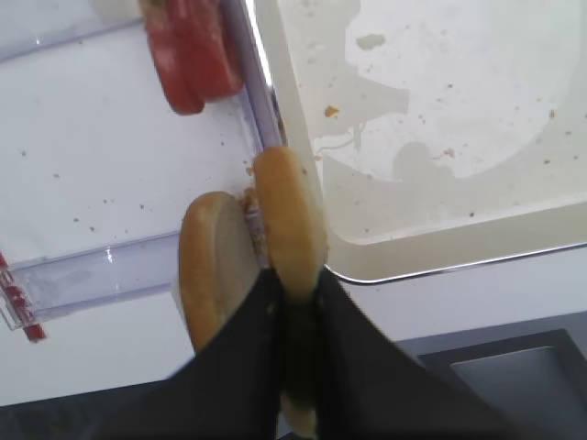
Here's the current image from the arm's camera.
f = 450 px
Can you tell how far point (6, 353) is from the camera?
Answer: 287 mm.
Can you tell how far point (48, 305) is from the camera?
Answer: 271 mm.
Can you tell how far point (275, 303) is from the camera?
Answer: 96 mm.
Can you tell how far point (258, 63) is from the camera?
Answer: 195 mm.
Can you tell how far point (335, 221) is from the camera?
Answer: 240 mm.
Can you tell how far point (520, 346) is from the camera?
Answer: 475 mm.
